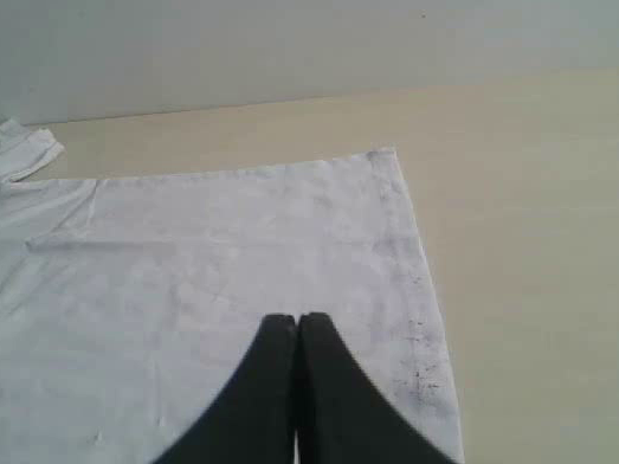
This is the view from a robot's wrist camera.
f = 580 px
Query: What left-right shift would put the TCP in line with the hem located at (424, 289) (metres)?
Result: 0.088 metres right.
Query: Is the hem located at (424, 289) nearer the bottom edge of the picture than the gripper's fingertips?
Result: No.
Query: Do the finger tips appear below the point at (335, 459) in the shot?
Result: No.
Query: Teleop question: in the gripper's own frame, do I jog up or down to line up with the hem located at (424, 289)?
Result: Down.
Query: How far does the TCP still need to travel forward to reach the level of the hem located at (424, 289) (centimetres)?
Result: 23.9 centimetres.
